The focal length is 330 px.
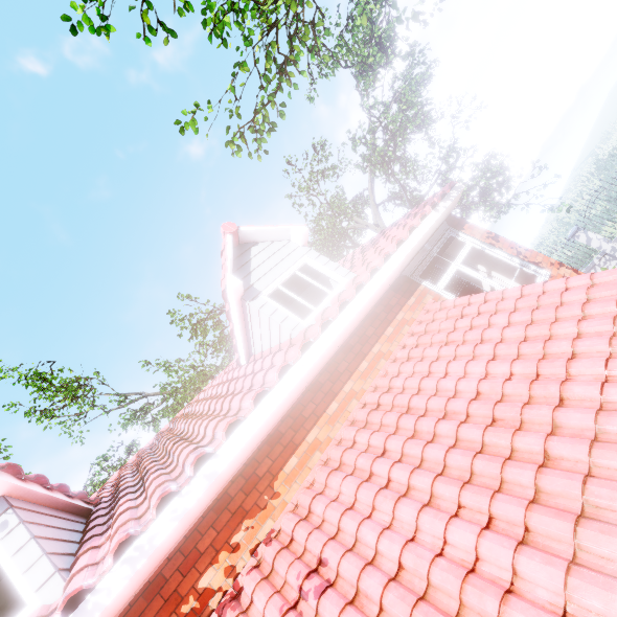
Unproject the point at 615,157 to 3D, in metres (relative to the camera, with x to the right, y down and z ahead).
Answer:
(21.97, -10.83, 23.50)

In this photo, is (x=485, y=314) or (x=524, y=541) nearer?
(x=524, y=541)

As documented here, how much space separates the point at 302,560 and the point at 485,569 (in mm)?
1854

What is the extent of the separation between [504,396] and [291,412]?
282 centimetres

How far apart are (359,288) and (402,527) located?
4.21 metres

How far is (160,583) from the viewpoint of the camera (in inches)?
147

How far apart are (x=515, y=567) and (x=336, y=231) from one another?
14337mm

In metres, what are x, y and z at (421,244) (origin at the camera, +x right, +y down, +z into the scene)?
(2.46, -1.40, 7.19)

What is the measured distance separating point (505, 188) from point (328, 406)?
10.3 meters

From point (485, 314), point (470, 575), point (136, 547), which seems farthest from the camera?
point (485, 314)

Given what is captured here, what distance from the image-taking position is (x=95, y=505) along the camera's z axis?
608 cm

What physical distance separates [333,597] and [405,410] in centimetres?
217

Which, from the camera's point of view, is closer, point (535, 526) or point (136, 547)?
point (535, 526)

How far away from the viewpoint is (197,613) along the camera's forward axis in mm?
3611

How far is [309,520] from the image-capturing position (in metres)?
3.93

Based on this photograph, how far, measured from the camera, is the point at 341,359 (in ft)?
18.4

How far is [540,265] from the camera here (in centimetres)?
737

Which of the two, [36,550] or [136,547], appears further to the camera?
[36,550]

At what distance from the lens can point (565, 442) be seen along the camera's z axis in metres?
2.83

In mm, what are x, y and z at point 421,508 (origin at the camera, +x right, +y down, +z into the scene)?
(1067, 1879, 3147)

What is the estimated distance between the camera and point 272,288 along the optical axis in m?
6.46

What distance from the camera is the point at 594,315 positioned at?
3829mm

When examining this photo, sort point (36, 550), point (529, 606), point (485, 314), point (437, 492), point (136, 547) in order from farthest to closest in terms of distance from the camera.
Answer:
point (485, 314), point (36, 550), point (136, 547), point (437, 492), point (529, 606)
